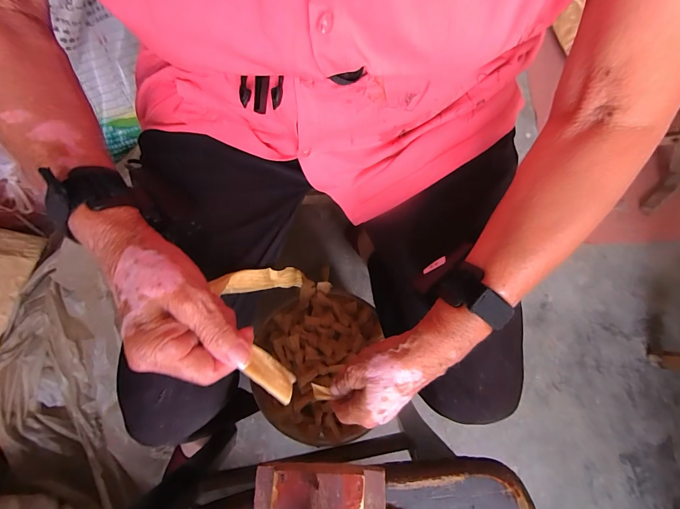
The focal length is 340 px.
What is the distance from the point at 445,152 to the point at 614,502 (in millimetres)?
860

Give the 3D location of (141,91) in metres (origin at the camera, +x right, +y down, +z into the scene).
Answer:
(-0.194, -0.160, 0.328)

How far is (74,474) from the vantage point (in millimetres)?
678

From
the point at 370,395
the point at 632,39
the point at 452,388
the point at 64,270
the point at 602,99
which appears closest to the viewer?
the point at 632,39

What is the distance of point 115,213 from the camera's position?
0.223m

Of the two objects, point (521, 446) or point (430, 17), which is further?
point (521, 446)

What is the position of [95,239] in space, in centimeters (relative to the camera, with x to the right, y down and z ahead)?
(-15.9, -0.9, 21.8)

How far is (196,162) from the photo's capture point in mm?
302

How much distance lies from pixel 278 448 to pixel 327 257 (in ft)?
1.396

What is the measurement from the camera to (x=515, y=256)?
0.240m

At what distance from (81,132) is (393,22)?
22.9cm

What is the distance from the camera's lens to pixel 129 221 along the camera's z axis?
22.5cm

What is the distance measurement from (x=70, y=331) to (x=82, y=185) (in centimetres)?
58.1

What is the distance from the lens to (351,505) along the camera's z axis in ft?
0.970

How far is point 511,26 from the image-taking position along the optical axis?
0.210 meters

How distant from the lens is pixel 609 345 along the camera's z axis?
2.460 ft

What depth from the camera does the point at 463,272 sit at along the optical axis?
10.37 inches

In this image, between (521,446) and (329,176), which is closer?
(329,176)

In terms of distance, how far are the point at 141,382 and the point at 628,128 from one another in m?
0.422

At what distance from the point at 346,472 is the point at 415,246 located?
22.9 cm

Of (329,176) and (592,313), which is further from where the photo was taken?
(592,313)

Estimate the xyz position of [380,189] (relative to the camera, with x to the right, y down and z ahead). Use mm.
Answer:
(45, -71, 366)

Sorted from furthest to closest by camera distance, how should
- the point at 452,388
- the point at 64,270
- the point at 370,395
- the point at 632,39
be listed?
the point at 64,270
the point at 452,388
the point at 370,395
the point at 632,39
